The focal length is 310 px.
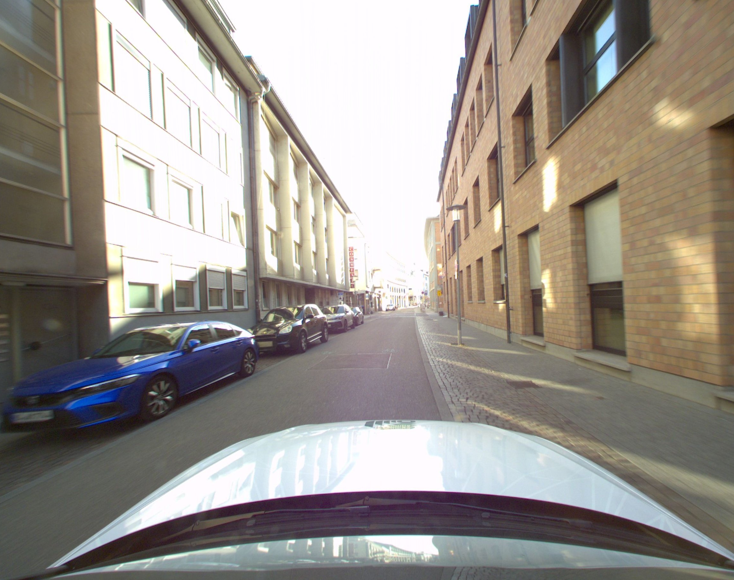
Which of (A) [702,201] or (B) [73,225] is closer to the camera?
(A) [702,201]

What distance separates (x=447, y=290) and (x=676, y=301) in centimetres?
2409

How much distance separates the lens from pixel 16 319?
21.5ft

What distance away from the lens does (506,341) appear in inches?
410

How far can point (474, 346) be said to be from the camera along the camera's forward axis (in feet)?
33.3

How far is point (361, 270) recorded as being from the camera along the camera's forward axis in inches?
1855

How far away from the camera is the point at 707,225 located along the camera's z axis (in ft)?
11.9

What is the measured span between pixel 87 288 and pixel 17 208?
2564 mm

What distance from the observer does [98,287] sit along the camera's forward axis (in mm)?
7674

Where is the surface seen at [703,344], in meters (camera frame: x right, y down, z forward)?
(4.34, 0.70, 3.70)

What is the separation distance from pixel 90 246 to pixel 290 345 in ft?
17.9

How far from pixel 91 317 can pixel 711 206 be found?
11.6 meters

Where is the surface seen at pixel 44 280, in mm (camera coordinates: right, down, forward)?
(-6173, -171, 6373)

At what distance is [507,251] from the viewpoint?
416 inches

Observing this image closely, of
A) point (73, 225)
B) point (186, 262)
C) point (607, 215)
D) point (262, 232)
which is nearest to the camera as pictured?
point (607, 215)

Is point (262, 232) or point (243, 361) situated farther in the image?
point (262, 232)

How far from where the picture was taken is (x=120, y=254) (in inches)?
317

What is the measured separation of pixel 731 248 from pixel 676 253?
0.52 metres

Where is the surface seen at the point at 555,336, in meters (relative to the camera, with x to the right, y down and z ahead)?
(4.71, 1.15, 7.40)

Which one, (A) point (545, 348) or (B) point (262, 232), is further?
(B) point (262, 232)

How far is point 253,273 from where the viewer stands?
48.0ft

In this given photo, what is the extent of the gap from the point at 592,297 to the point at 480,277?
9.14 meters

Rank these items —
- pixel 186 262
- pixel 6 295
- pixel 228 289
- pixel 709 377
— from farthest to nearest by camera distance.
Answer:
1. pixel 228 289
2. pixel 186 262
3. pixel 6 295
4. pixel 709 377
